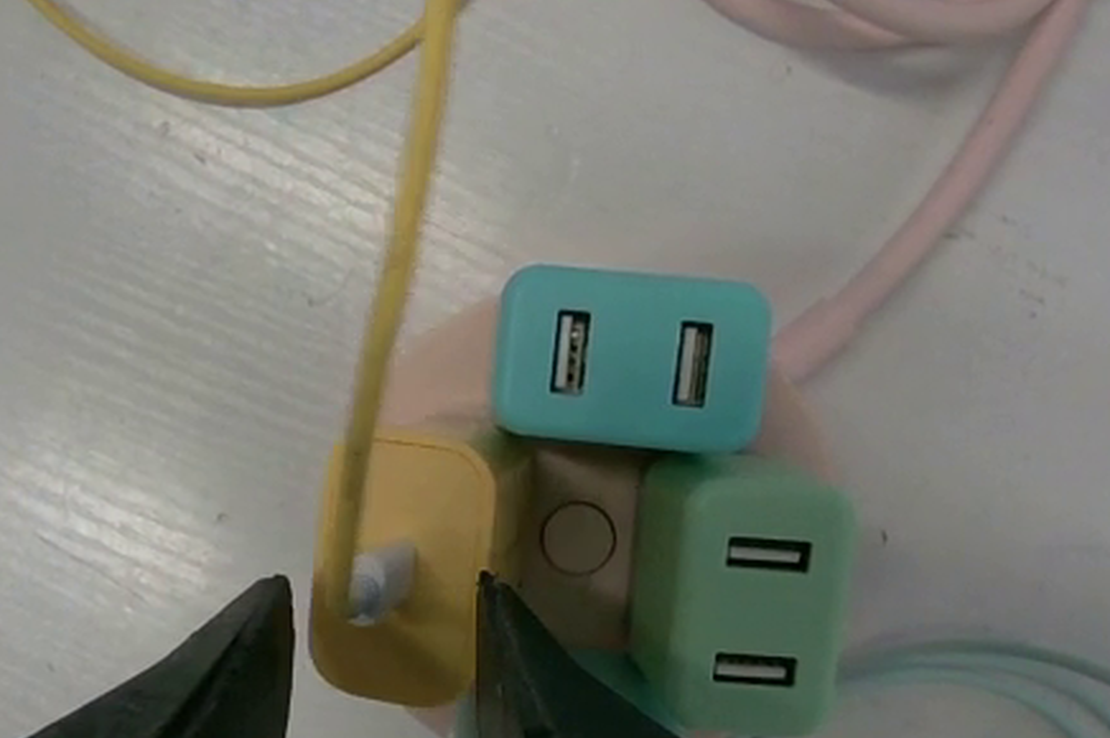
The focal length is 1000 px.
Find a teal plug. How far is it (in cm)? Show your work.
Position in the image: (630, 360)
Edges: (498, 348), (764, 372)
Size in pixels = √((764 − 498)² + (372 − 348)²) = 267 px
Real size ≈ 3.9 cm
Distance = focal length × real size ÷ size in pixels = 1000 × 3.9 ÷ 267 = 14.6 cm
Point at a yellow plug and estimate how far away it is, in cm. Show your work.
Position in the image: (449, 492)
Edges: (397, 704), (436, 429)
Size in pixels = √((436 − 397)² + (704 − 429)²) = 278 px
Real size ≈ 4.3 cm
Distance = focal length × real size ÷ size in pixels = 1000 × 4.3 ÷ 278 = 15.5 cm
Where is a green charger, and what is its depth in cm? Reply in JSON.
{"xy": [742, 563], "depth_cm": 15.1}
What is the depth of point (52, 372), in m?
0.23
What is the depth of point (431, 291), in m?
0.22
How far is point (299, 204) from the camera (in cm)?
22.3
